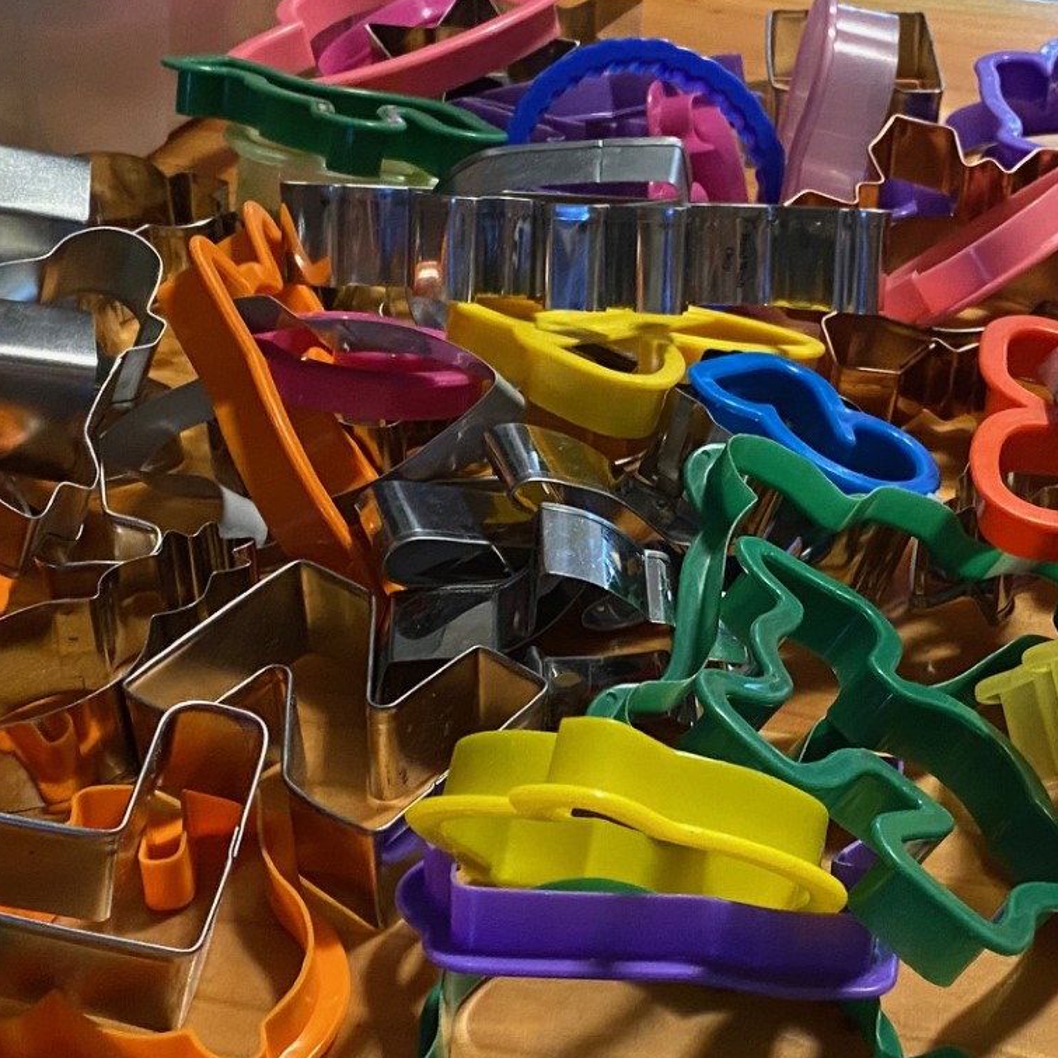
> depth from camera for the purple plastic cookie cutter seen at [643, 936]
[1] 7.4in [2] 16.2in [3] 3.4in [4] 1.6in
[2]
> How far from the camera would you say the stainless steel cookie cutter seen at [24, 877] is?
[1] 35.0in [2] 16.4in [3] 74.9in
[2]
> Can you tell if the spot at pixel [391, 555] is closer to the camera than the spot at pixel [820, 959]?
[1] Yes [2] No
[2]
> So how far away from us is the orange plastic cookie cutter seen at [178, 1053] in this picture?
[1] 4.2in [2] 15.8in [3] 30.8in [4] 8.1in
[2]
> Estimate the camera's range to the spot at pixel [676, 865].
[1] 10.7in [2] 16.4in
[2]
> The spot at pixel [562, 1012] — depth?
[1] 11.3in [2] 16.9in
[2]
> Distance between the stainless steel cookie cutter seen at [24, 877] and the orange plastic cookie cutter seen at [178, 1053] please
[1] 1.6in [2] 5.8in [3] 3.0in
[1]
